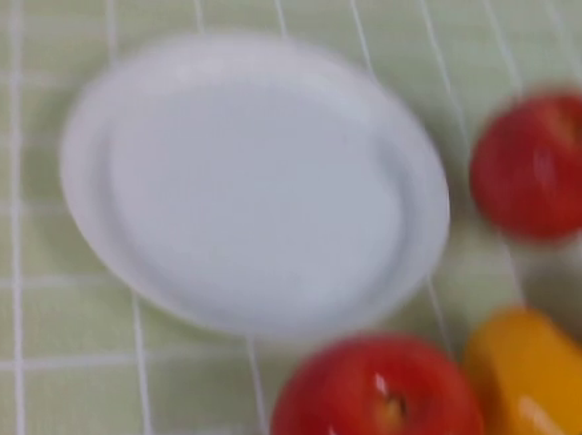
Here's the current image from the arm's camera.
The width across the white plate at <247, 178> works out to 0.185 m.
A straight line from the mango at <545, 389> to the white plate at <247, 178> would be 0.178 m long.
